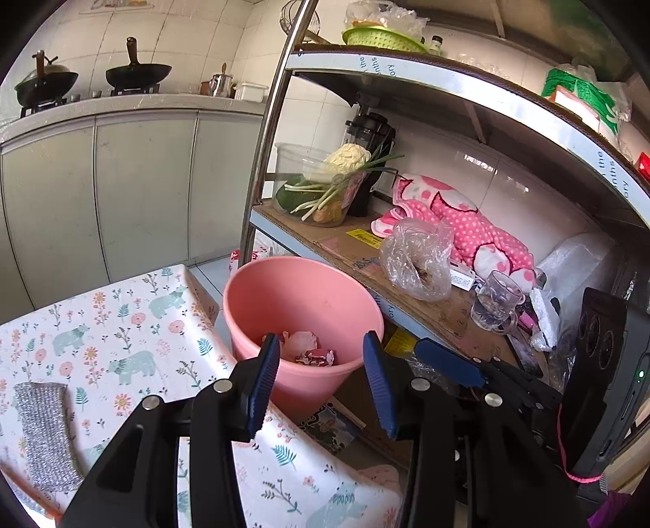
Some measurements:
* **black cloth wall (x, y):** no black cloth wall visible
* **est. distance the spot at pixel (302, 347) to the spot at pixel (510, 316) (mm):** 388
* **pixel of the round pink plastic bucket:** (300, 297)
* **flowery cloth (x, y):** (122, 336)
